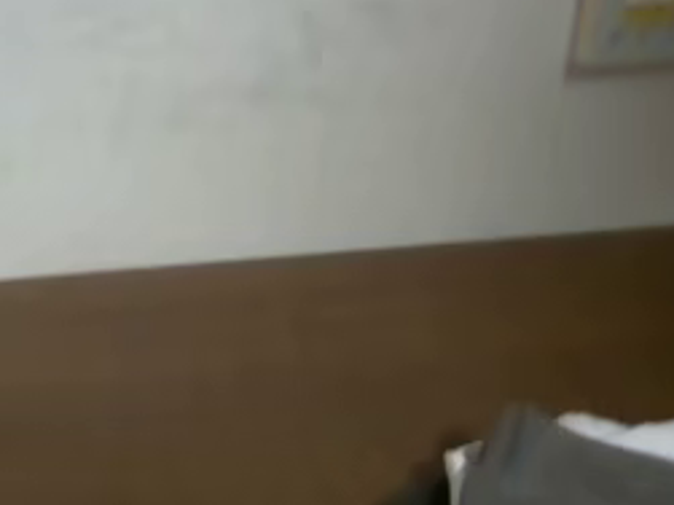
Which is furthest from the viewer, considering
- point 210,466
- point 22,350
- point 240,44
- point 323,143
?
point 323,143

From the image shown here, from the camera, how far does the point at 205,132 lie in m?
0.656

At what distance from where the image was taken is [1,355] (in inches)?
22.67

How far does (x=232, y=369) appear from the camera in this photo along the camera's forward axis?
57.6 centimetres

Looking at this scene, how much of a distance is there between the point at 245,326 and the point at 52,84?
223 mm

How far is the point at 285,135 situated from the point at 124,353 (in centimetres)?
20.8

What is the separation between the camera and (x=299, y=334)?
24.42 inches

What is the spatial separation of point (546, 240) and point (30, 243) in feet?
1.366

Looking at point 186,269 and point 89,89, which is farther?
point 186,269

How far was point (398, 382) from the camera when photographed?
1.887 feet

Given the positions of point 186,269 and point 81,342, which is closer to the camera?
point 81,342

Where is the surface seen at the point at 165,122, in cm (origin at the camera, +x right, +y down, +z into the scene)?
(-12.8, -9.7, 64.4)

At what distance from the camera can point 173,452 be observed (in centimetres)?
50.0

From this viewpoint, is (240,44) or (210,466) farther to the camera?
(240,44)

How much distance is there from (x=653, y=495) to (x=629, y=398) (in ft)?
0.463

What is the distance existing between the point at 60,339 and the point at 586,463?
348 millimetres

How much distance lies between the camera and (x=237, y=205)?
69.1cm

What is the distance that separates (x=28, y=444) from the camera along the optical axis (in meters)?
0.495

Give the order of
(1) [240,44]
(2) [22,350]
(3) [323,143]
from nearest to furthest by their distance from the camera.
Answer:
(2) [22,350]
(1) [240,44]
(3) [323,143]

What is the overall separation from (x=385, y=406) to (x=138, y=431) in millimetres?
153

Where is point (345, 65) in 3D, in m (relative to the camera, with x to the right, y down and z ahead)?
(0.003, -0.134, 0.659)

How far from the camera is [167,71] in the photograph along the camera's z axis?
0.627 metres

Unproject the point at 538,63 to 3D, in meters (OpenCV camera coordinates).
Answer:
(0.141, -0.137, 0.696)
